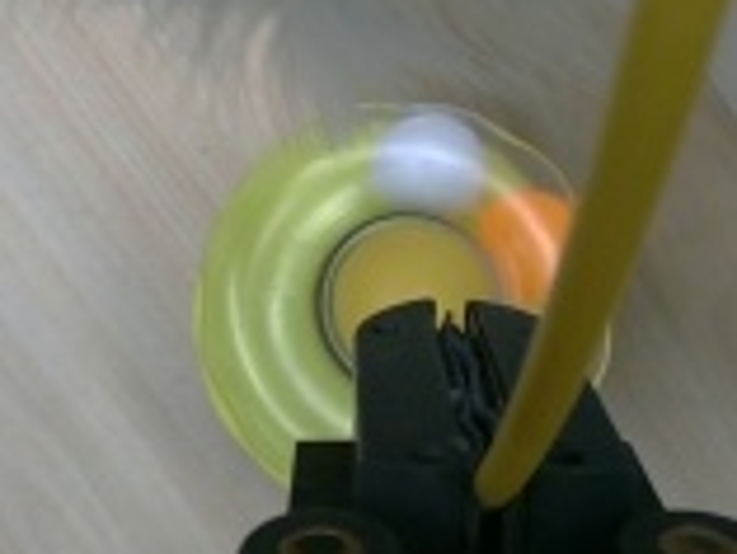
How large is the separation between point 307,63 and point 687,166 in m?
0.104

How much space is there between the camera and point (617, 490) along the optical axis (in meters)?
0.081

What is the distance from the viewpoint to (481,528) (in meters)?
0.086

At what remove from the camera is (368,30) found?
0.270m

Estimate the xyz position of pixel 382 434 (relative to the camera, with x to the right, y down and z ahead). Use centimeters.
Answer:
(0.1, 1.4, 8.9)

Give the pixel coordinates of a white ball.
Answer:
(424, 161)

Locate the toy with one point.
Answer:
[269,312]

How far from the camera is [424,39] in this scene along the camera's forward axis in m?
0.270

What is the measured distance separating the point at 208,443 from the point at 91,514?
0.037 meters

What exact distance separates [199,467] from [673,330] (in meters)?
0.131

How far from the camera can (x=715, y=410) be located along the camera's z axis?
272 mm

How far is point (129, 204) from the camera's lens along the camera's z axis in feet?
0.880

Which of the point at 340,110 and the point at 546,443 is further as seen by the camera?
the point at 340,110

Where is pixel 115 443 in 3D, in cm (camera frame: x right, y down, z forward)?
(-6.7, 4.4, 26.8)

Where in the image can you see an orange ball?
(523, 237)

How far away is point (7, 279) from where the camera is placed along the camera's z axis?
0.267 meters

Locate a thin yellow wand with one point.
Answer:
(650, 115)

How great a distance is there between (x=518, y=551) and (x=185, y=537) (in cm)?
20.3

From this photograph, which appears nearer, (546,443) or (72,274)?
(546,443)

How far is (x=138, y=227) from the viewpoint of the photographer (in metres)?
0.268
